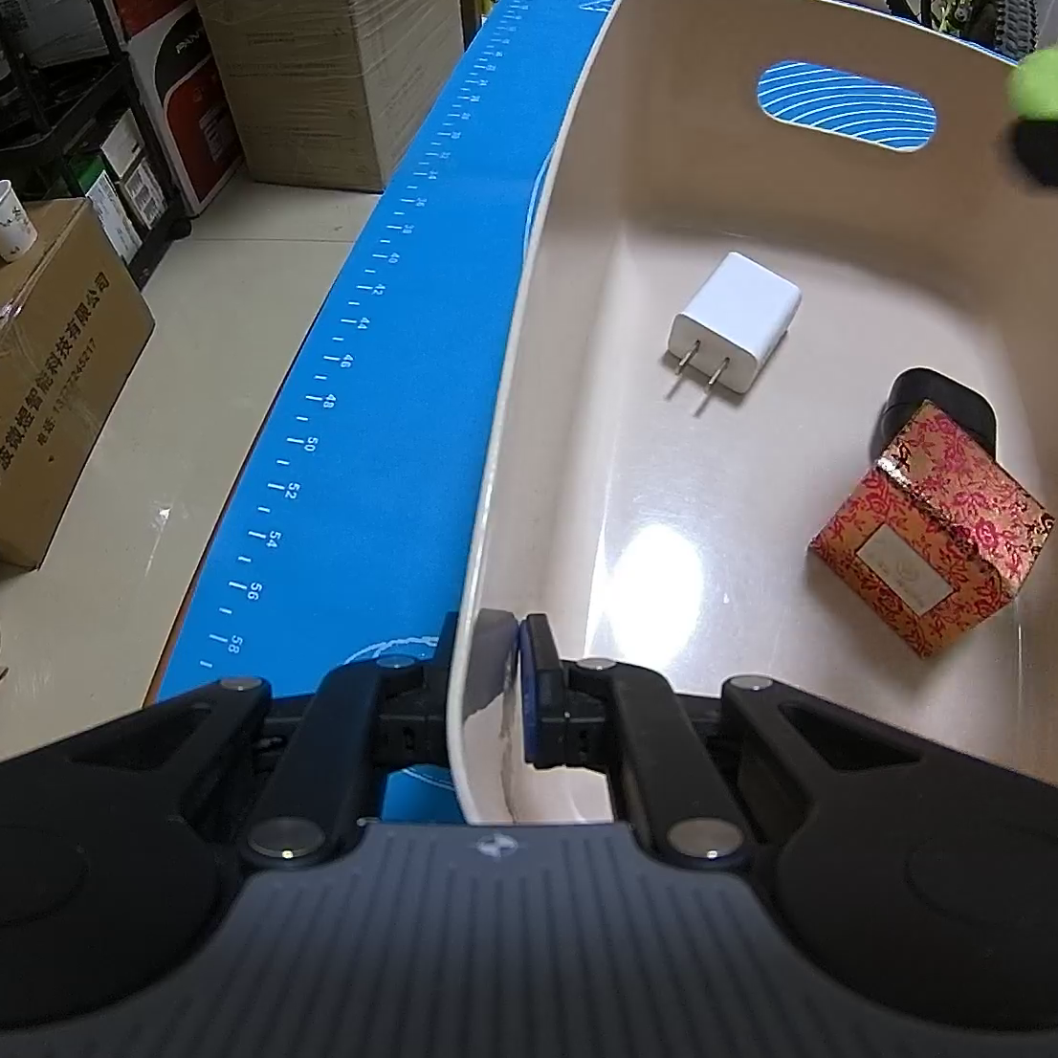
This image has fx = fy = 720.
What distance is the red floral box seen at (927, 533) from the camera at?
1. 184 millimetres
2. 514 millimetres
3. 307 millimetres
1

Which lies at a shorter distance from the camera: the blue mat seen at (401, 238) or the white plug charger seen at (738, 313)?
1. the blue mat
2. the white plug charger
2

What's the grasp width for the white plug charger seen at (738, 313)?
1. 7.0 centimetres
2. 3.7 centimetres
2

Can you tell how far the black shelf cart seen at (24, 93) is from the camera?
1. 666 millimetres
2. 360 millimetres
1

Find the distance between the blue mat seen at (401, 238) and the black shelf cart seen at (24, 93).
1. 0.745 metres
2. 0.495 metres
1

